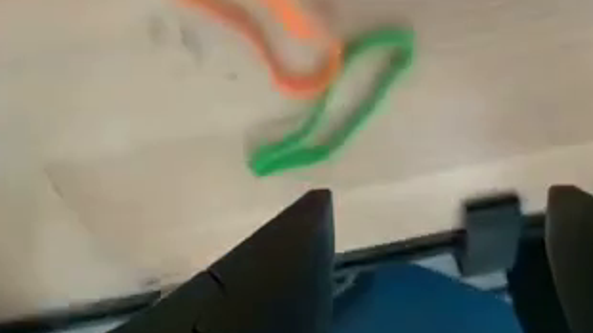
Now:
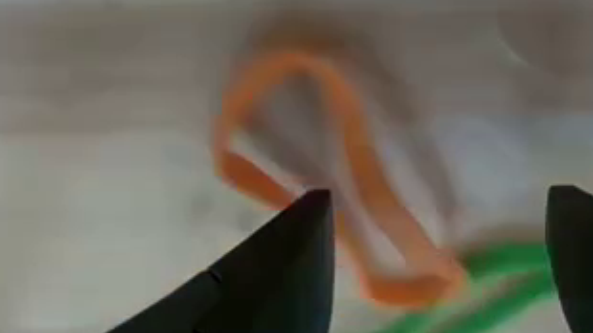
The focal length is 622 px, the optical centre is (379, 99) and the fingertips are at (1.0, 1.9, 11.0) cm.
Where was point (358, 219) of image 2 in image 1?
[260, 21]
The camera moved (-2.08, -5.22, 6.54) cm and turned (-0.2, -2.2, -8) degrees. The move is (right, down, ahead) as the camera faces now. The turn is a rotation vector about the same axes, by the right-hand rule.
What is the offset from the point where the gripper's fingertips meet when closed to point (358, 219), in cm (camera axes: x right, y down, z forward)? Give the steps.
In image 1: (260, 21)
Lens distortion: small
With the camera's turn undone = (260, 21) rotated by (0.2, 2.2, 8) degrees = (297, 5)
Disparity in y = 5 - 219 = -214 px
Pixels from centre = 5 - 99 = -94 px
Depth = (focal length · move down - pixels from centre · move ahead) / disparity = (622 · (-5.22) - (-94) · 6.54) / (-214) = (-3246.84 - (-614.76)) / (-214) = -2632.08 / (-214) = 12.3 cm
Right of the camera = (x - centre x) · depth / focal length = (358 - 379) · 12.3 / 622 = -0.4 cm
Down from the camera = (y - centre y) · depth / focal length = (219 - 99) · 12.3 / 622 = 2.4 cm
Offset = (right, down, depth) - fingertips = (-0.4, 2.4, 12.3) - (1.0, 1.9, 11.0) = (-1.4, 0.5, 1.3) cm
Between the fingers? maybe
